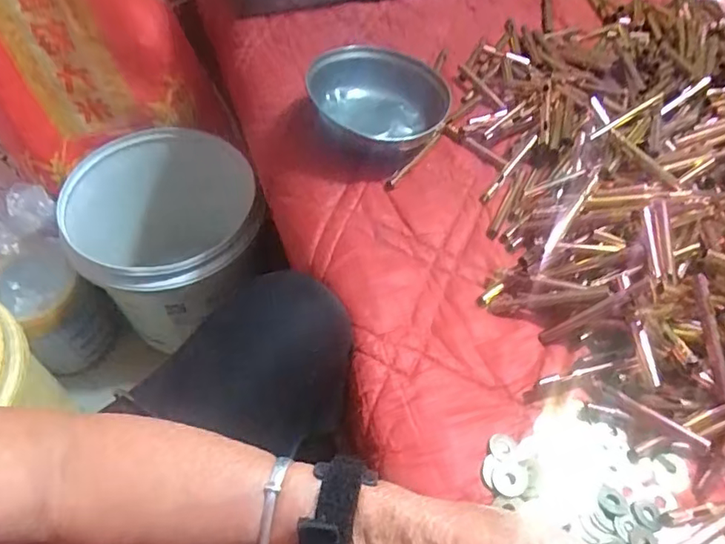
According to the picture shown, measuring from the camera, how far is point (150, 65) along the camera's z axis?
0.762 metres

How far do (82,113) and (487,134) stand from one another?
0.614m

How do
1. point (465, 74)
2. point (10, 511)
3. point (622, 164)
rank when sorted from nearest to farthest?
point (10, 511)
point (622, 164)
point (465, 74)

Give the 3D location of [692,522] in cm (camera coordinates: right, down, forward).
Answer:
(21.5, 16.3, 34.3)

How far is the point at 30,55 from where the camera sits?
72.0 centimetres

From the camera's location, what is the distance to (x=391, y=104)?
1.839 feet

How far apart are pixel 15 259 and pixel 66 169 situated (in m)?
0.156

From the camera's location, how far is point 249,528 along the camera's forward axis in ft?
0.928

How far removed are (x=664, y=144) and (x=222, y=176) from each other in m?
0.589

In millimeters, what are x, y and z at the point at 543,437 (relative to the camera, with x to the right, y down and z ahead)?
(128, 117, 374)

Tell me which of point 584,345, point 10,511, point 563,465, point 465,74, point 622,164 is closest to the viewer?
point 10,511

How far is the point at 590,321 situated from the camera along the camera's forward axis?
0.410 metres

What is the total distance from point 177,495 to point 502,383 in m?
0.239

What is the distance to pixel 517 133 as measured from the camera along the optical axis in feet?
1.768

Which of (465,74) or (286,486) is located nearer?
(286,486)

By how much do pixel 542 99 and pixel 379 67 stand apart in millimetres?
169

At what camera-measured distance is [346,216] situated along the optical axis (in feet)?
1.582

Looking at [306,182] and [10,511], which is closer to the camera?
[10,511]

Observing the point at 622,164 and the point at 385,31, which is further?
the point at 385,31

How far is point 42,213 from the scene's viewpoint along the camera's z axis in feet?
2.640

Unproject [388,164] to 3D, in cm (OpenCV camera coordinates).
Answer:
(2.5, -10.2, 50.6)

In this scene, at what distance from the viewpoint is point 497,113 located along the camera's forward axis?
1.798 ft

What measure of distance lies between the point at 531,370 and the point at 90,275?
577mm
